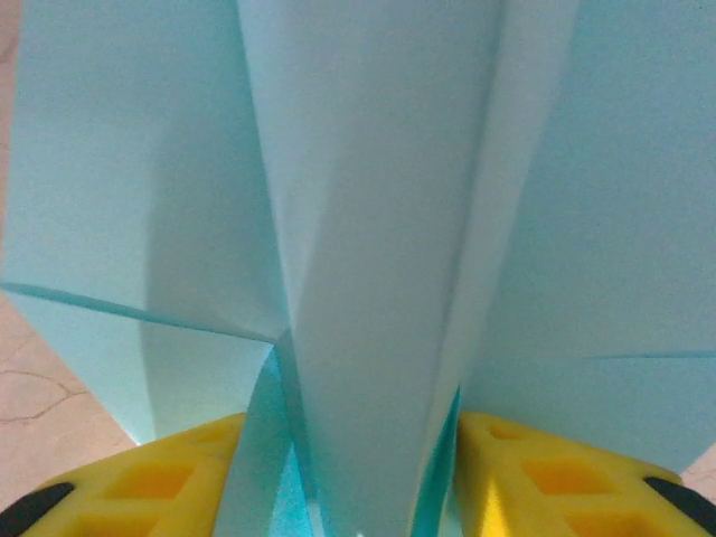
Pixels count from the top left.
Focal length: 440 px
Check whether the spot at pixel (486, 450) lies at a greater depth than the spot at pixel (696, 480). True or false?
false
Please verify whether the lens is less than 10 cm from the spot at pixel (385, 192). True or false?
true
Estimate depth: the spot at pixel (172, 379). [cm]
9.3 cm
Report the depth value at the spot at pixel (77, 125). [cm]
8.4 cm
Tell me the distance between the camera and the spot at pixel (393, 239). [cm]
8.0 cm
